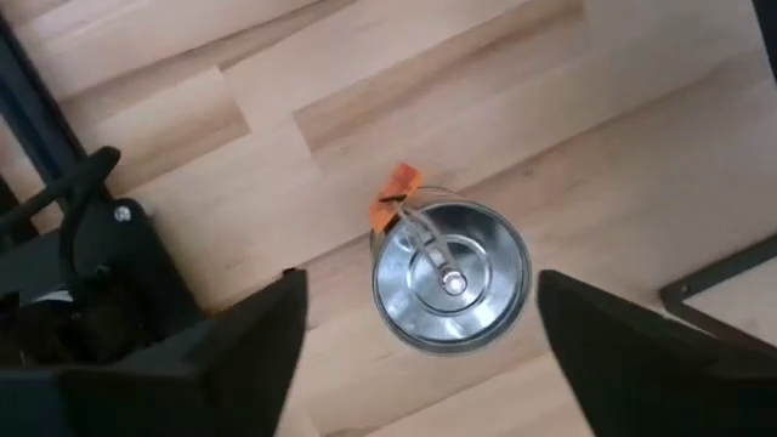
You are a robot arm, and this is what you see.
Lining my fingers up with the metal tin at (x=449, y=307) takes a sideways move of 0.7 inches to the right.
Looking down the gripper's axis, the fingertips are behind the metal tin at (x=449, y=307) by 2.6 inches.
In the wrist view, the vertical jog that puts the tool tip in line with the metal tin at (x=449, y=307) is 1.8 inches down.
